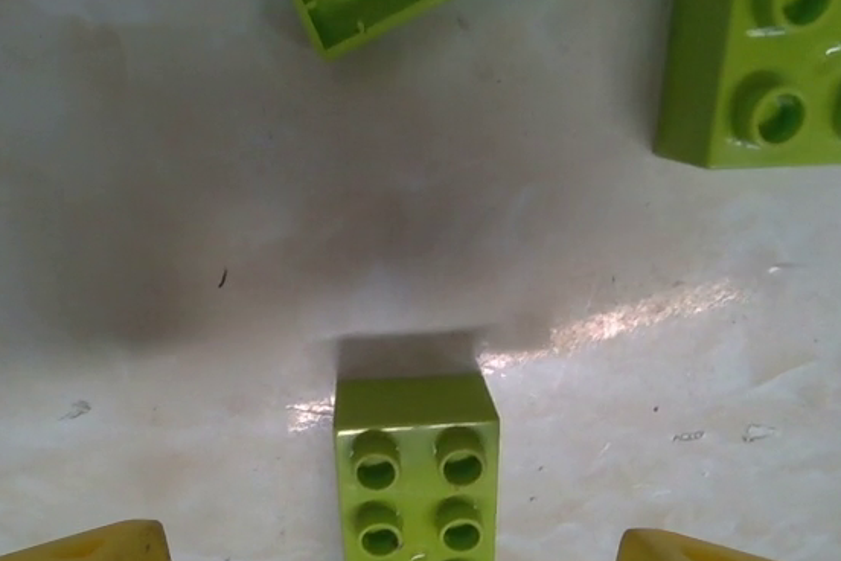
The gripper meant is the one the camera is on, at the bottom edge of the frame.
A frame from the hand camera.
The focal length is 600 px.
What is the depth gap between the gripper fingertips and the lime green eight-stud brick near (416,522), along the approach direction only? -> 2.3cm or so.
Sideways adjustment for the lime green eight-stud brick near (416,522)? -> Something like 0.5cm to the right.
